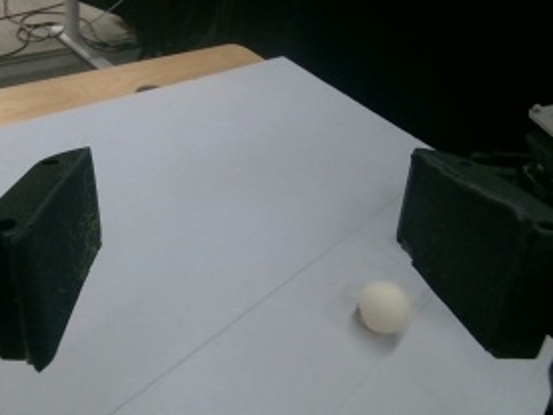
Does the small white ball at pixel (383, 305) measure less than 0.1 m from side to side?
Yes.
